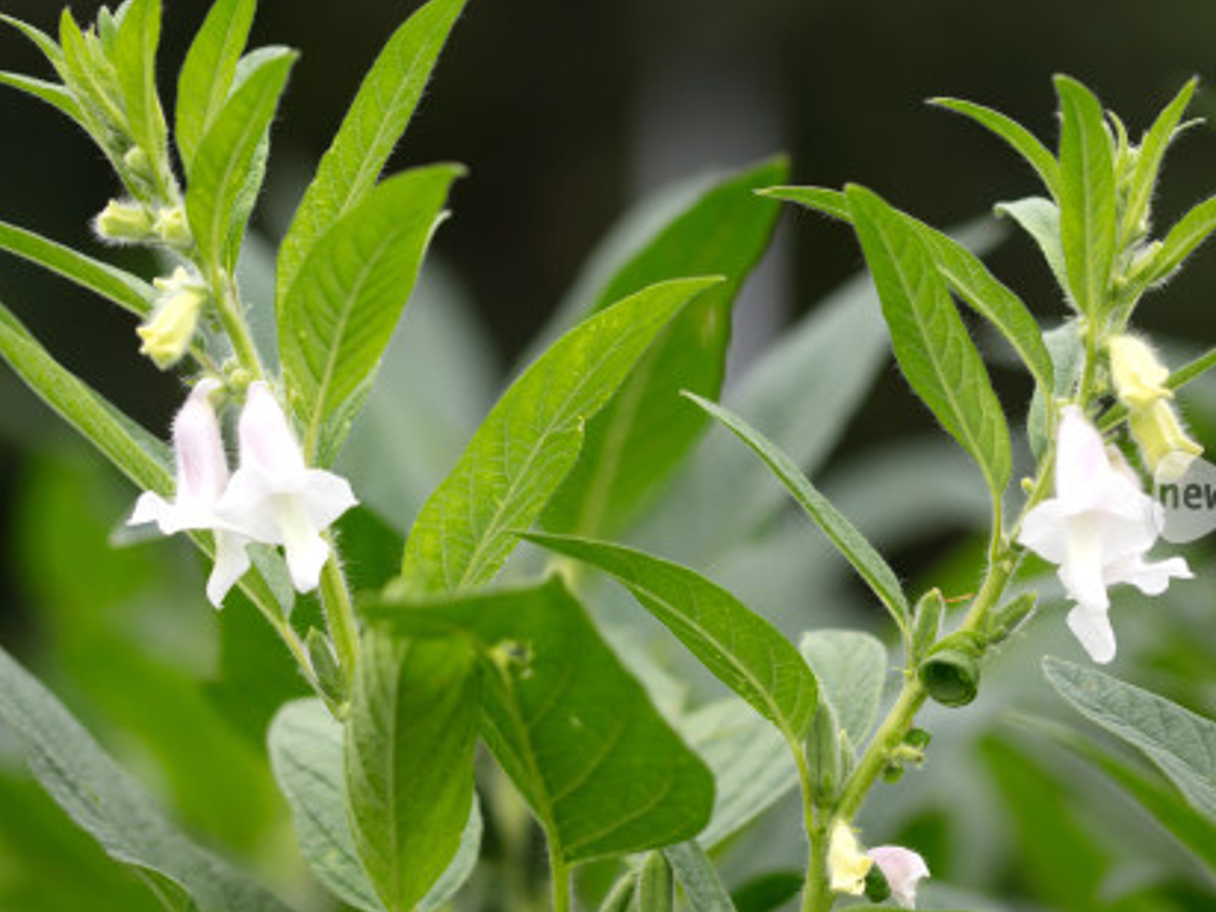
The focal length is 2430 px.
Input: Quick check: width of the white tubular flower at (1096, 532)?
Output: 0.6 inches
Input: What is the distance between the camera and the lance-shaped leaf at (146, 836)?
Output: 12.0 inches
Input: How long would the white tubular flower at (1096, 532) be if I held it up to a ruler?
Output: 1.2 inches
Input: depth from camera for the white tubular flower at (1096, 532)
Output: 11.1 inches
